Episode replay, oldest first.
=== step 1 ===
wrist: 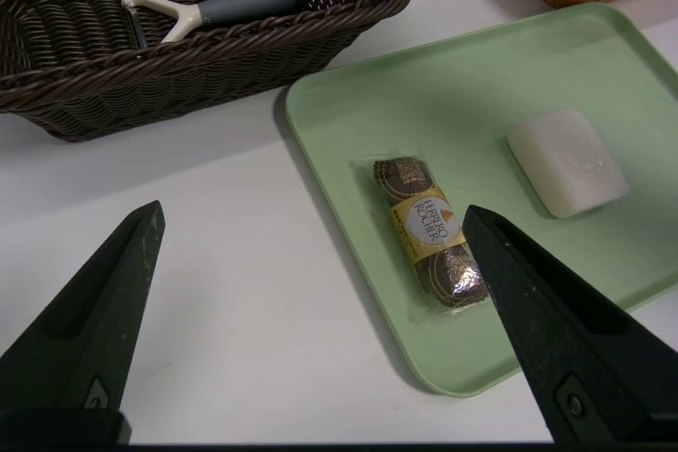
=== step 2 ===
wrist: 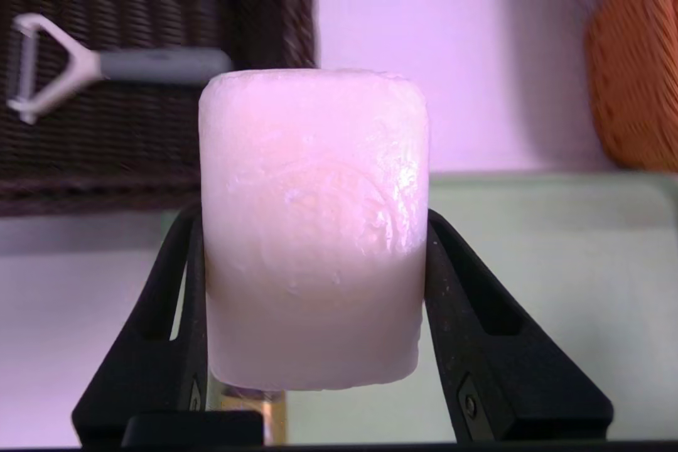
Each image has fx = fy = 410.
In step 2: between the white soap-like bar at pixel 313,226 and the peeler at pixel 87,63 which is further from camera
peeler

